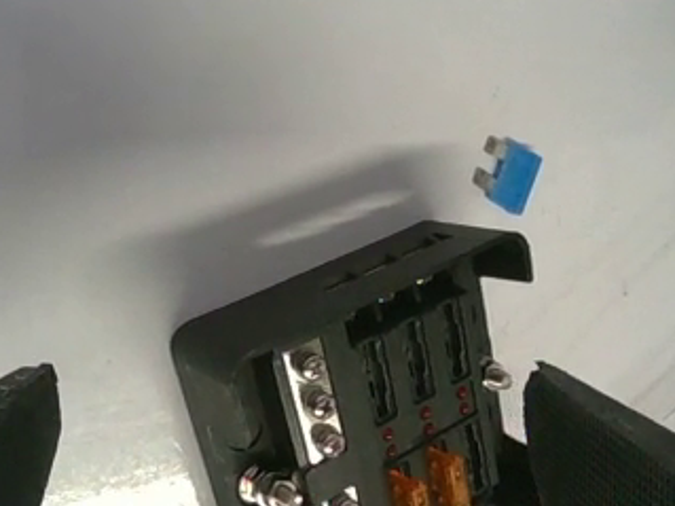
1. How far is the surface at 244,153 from me, looking through this camera?
About 200 millimetres from the camera.
2. Does the surface at 288,208 appear closer to the camera than the surface at 87,142 in this picture? Yes or no?
no
3. Need depth of the surface at 665,225 from the camera.
Close to 297 millimetres.
4. What's farther from the viewpoint: the surface at 15,153 or the surface at 235,134?
The surface at 235,134 is further.
5. Depth of the surface at 494,60 from the viewer?
241 millimetres or so.
6. The surface at 244,153 to the surface at 87,142, how far?
roughly 38 millimetres
7. Kindly provide the distance between the surface at 235,134 and the surface at 665,225.
It's about 172 millimetres.
